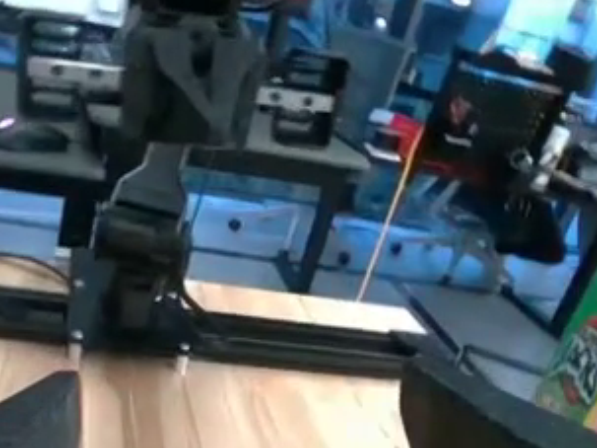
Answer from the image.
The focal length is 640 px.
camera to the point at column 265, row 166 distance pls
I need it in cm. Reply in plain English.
The point at column 265, row 166 appears at a camera distance of 105.7 centimeters.
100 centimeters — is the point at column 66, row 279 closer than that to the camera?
Yes
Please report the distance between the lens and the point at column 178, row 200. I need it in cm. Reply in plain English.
The depth of the point at column 178, row 200 is 58.5 centimeters.
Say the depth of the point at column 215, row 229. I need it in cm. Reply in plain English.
Along the camera's viewing axis, the point at column 215, row 229 is 342.6 centimeters out.
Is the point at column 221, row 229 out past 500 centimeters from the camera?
No
